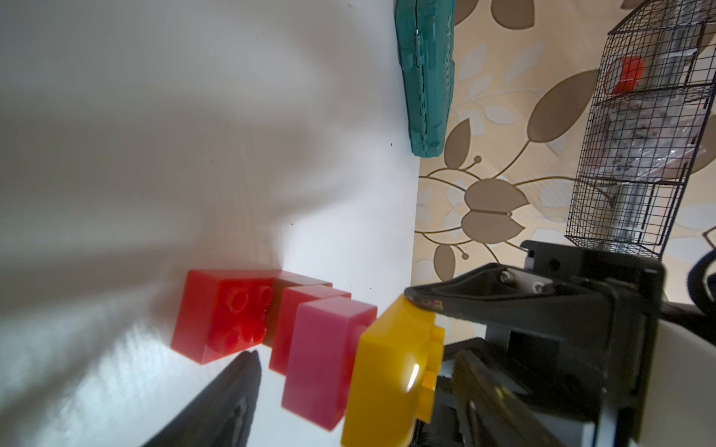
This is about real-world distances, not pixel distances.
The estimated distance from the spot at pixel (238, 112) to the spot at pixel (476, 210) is 0.615 meters.
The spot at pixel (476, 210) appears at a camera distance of 0.622 meters.
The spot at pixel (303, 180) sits 0.173 meters from the camera.
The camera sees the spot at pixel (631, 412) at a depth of 0.111 meters.
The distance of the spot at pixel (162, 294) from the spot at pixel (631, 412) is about 0.207 meters.
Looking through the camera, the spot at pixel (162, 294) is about 0.098 meters away.
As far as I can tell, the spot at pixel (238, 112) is 0.119 meters from the camera.
